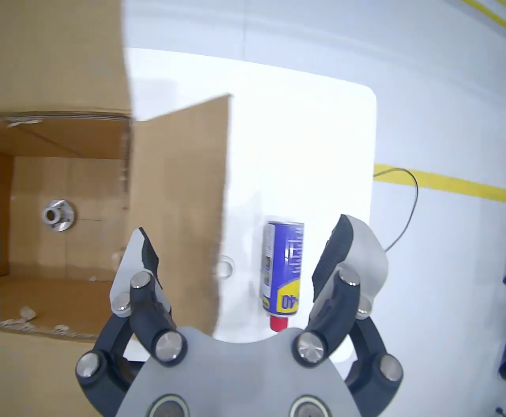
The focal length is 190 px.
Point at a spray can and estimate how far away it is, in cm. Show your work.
Position in the image: (282, 236)
Edges: (262, 275), (299, 277)
Size in the image = √((299 − 262)² + (277 − 275)²) = 37 px
Real size ≈ 6.4 cm
Depth = focal length × real size / size in the image = 190 × 6.4 / 37 = 32.9 cm
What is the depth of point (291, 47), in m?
1.032
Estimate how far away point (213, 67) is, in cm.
36.5
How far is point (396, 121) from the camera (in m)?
1.105
